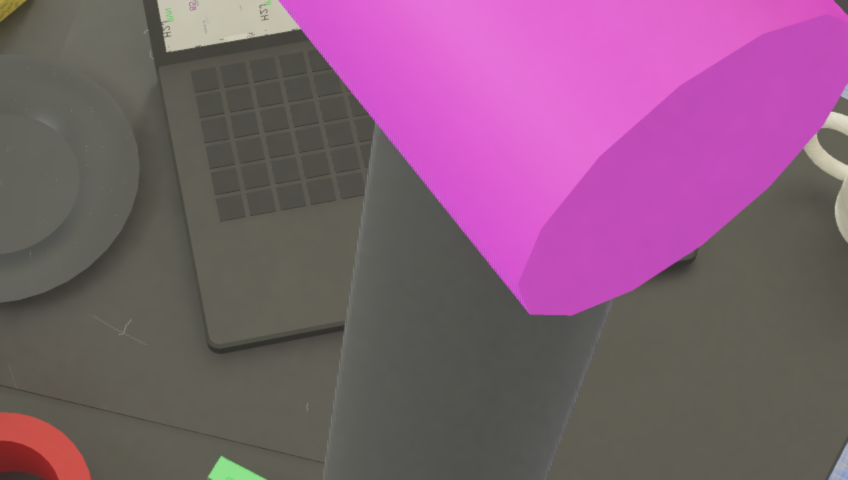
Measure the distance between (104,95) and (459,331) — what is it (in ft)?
2.464

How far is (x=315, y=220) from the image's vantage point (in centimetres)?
124.7

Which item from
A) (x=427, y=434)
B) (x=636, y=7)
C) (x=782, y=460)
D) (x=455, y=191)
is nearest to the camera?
(x=636, y=7)

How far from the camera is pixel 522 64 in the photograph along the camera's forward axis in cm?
45.2

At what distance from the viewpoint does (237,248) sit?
123.7 cm

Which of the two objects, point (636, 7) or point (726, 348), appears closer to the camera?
point (636, 7)

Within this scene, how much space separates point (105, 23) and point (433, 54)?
88.9 centimetres

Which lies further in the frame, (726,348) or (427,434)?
(726,348)

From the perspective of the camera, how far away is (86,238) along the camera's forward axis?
123.8 centimetres

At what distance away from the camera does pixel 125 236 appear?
1253mm

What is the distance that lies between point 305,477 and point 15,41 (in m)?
0.360

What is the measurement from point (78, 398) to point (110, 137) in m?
0.173

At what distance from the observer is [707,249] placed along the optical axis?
4.126 ft

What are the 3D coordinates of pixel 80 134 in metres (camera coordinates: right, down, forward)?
(-0.217, -0.067, 1.277)

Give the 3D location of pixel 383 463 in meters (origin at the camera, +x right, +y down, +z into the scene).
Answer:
(-0.013, 0.073, 0.664)

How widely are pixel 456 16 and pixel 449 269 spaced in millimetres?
103

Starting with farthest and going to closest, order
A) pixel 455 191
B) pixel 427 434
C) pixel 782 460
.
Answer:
pixel 782 460 > pixel 427 434 > pixel 455 191

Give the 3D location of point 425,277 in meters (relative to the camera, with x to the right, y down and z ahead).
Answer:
(0.000, 0.010, 0.558)

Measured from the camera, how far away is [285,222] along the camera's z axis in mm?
1246

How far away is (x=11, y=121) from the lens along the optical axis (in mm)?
1285

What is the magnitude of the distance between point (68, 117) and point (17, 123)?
33 mm

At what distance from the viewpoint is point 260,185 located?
125.6 centimetres
